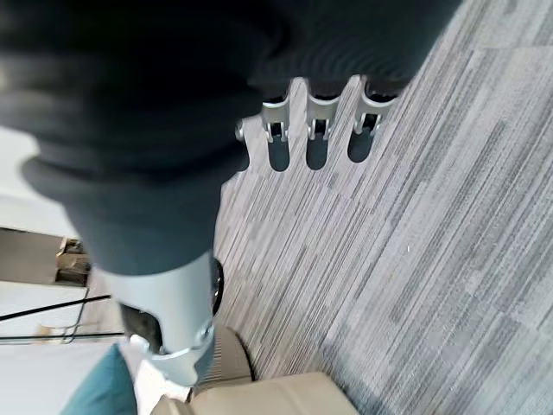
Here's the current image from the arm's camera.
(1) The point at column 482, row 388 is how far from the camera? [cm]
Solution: Roughly 47.0 centimeters.
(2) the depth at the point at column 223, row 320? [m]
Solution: Roughly 1.109 meters.
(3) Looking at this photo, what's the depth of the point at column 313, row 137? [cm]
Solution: 15.3 centimeters from the camera.
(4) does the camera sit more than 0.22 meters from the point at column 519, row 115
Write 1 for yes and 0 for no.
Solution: 1
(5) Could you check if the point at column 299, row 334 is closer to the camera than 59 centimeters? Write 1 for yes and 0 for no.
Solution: 0
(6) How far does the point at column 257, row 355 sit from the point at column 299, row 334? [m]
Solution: Close to 0.205 meters.
